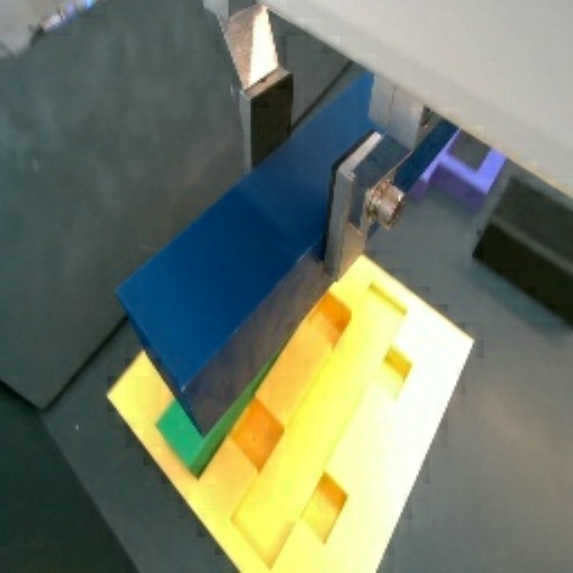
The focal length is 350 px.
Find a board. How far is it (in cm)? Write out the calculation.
Pixel: (415, 426)
Edges: (193, 512), (445, 319)
Apparent size = √((445 - 193)² + (512 - 319)²) = 317 px
True size ≈ 24.9 cm
Distance = focal length · true size / apparent size = 350 · 24.9 / 317 = 27.5 cm
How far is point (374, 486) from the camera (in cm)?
26.6
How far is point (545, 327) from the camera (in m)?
0.375
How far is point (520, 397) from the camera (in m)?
0.345
